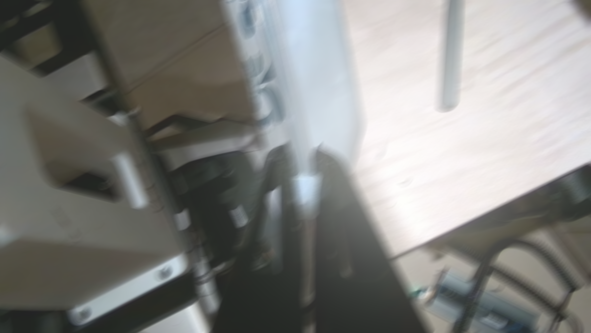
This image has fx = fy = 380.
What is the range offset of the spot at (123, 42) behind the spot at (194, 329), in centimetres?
86.3 centimeters

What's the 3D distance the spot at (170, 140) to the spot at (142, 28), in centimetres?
56.7 centimeters

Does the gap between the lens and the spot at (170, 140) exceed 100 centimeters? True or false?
false

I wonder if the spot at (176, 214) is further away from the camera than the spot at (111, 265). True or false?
true

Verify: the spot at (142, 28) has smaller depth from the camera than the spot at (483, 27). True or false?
false

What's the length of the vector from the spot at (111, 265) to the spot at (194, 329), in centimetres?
10.8 centimeters

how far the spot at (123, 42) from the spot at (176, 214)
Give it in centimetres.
102.6 centimeters

